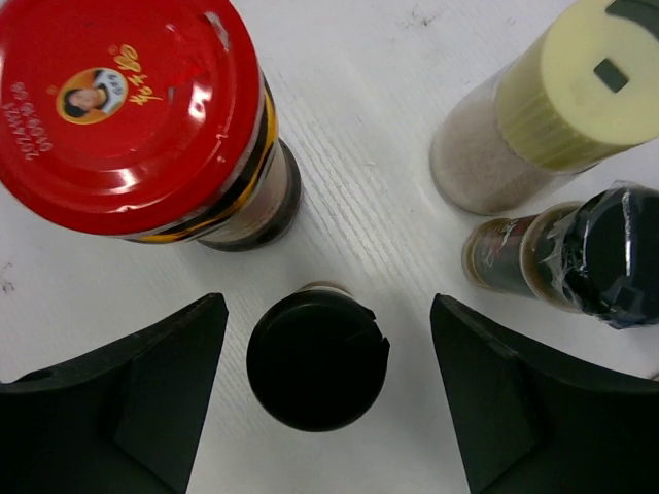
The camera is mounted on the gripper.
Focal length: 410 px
Input: Tell me how far the end effector's fingertips are from the red-lidded dark jar at [140, 138]. Reply in plain English.
Output: The red-lidded dark jar at [140, 138] is 8.7 cm away.
